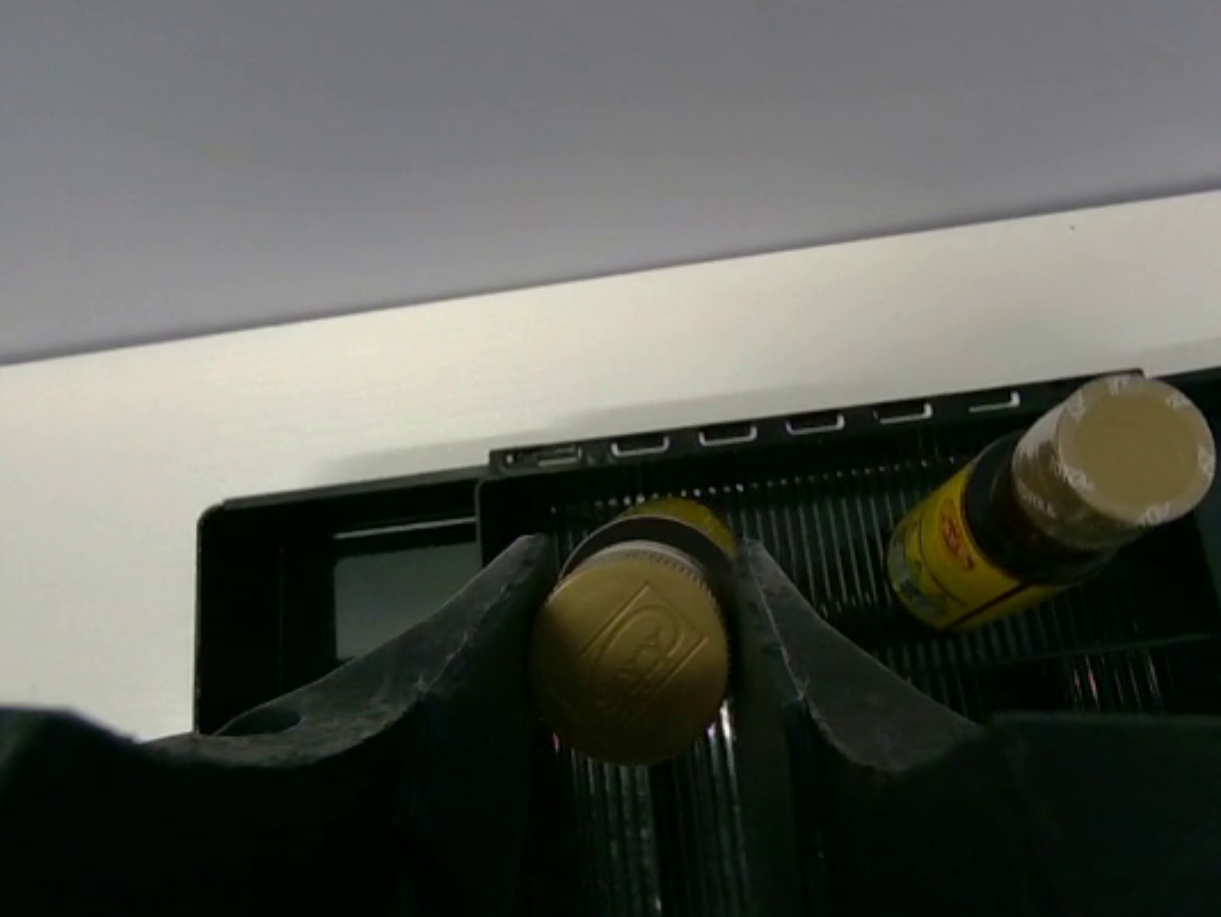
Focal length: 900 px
### i wonder if the tan cap at pixel 1114,465 is wider than 14 millimeters
Write 1 for yes and 0 for no.
1

